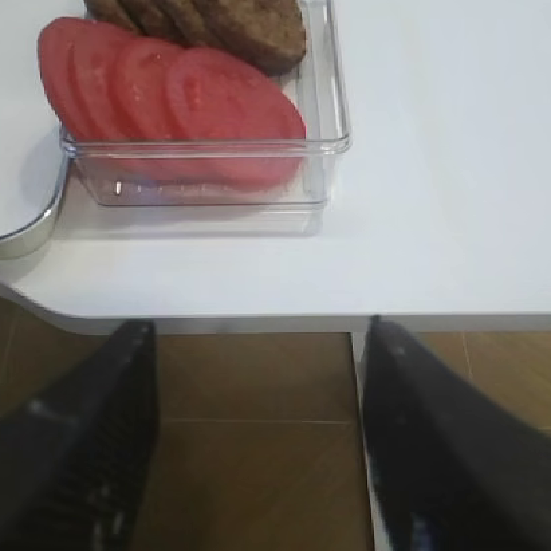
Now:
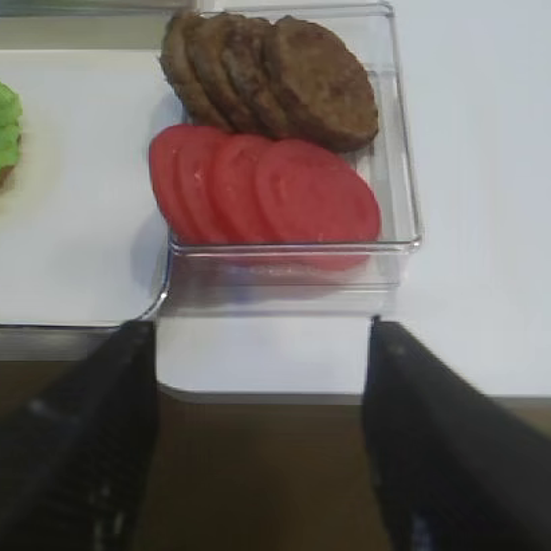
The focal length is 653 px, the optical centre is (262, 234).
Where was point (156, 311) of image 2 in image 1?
[43, 228]
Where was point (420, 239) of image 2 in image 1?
[347, 137]
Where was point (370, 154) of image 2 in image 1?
[297, 78]
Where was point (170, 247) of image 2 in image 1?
[62, 147]
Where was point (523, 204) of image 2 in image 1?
[459, 128]
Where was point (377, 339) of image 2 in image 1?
on the gripper
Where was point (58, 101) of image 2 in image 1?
out of view
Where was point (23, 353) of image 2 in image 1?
out of view
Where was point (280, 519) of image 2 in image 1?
[212, 532]
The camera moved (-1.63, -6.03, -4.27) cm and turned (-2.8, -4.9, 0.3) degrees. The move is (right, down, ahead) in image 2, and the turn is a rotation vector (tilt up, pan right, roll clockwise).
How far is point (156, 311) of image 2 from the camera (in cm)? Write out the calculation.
Match in image 1: (43, 228)
Lens distortion: small
Without the rotation = (43, 228) rotated by (2.8, 4.9, -0.3) degrees = (103, 198)
Parallax in y = 198 - 311 = -113 px
Pixels from centre = 198 - 234 = -36 px
Depth = (focal length × move down - pixels from centre × move ahead) / parallax = (653 × (-6.03) - (-36) × (-4.27)) / (-113) = (-3937.59 - 153.72) / (-113) = -4091.31 / (-113) = 36.2 cm
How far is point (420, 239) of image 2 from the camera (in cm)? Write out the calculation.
Match in image 1: (347, 137)
Lens distortion: small
Without the rotation = (347, 137) rotated by (2.8, 4.9, -0.3) degrees = (405, 102)
Parallax in y = 102 - 239 = -137 px
Pixels from centre = 102 - 234 = -132 px
Depth = (focal length × move down - pixels from centre × move ahead) / parallax = (653 × (-6.03) - (-132) × (-4.27)) / (-137) = (-3937.59 - 563.64) / (-137) = -4501.23 / (-137) = 32.9 cm
